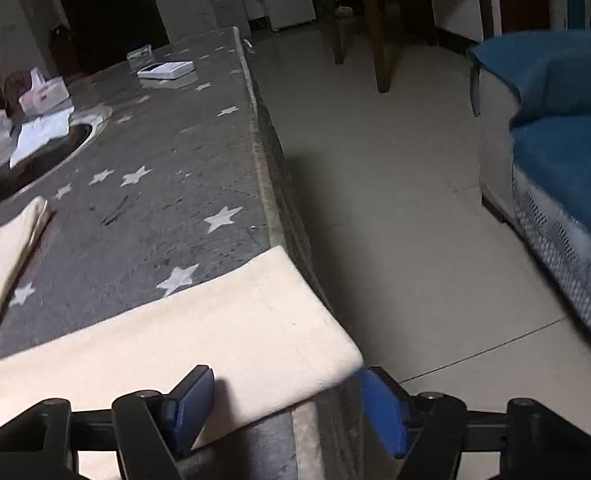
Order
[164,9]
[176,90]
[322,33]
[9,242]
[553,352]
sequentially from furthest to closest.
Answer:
[164,9], [322,33], [553,352], [176,90], [9,242]

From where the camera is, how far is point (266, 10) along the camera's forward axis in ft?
13.393

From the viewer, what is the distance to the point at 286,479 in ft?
0.428

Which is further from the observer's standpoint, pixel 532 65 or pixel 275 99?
pixel 275 99

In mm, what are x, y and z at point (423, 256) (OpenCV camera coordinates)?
(361, 45, 1156)

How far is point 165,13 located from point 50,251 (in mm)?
4864

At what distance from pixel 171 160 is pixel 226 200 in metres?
0.112

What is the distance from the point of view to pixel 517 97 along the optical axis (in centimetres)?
84.2

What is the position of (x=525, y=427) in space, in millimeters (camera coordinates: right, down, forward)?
(48, 38, 72)

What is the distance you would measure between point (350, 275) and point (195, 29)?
4311mm

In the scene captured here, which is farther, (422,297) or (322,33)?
(322,33)

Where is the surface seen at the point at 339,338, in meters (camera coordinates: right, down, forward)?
(0.018, 0.039, 0.164)

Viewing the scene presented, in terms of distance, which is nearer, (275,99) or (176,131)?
(176,131)

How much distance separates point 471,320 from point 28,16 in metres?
4.519

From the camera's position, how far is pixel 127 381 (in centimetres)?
17.1

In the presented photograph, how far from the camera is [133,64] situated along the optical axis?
894 millimetres

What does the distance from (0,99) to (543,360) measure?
466.8cm

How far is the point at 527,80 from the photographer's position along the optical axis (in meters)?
0.806

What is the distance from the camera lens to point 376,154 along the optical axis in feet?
5.426

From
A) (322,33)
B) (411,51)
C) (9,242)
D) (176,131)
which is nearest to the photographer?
(9,242)

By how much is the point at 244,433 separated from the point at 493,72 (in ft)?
3.389

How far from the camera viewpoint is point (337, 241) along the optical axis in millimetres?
1286

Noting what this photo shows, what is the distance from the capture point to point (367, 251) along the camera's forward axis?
1219mm
